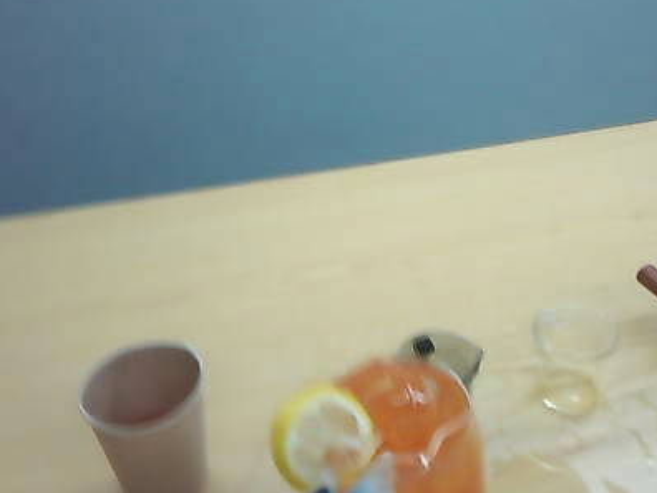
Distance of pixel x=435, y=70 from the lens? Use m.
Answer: 2.006 m
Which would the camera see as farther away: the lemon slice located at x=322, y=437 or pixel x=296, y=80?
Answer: pixel x=296, y=80
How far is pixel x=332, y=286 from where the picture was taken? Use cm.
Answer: 70.2 cm
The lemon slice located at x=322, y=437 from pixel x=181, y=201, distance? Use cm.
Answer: 58.1 cm
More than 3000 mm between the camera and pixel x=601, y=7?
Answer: no
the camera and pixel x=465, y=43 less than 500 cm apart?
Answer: yes
